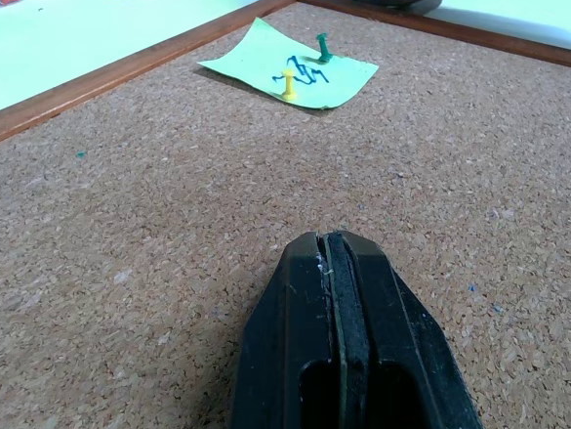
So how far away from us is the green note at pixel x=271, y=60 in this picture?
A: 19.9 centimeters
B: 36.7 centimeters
A
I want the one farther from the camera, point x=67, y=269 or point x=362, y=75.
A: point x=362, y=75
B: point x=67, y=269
A
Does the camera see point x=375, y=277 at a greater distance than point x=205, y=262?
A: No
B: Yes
A
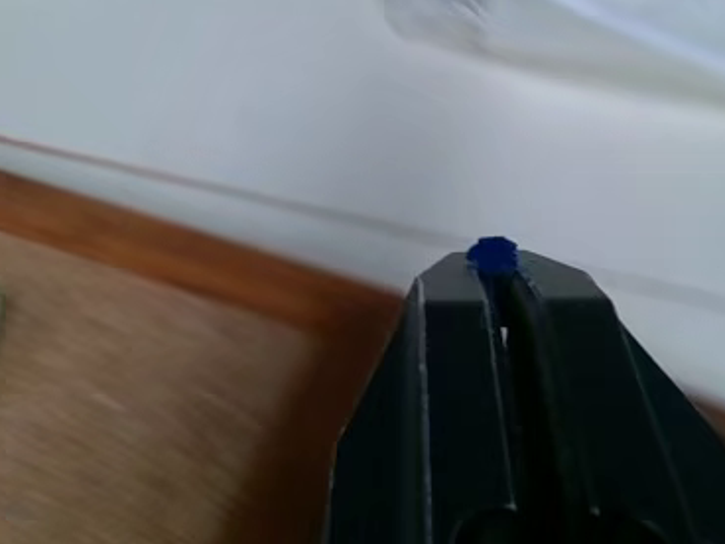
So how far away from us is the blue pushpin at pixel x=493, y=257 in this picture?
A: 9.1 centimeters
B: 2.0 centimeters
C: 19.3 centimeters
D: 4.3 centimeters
A
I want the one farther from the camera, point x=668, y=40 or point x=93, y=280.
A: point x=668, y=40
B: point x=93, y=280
A
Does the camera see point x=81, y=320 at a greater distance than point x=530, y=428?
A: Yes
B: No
A
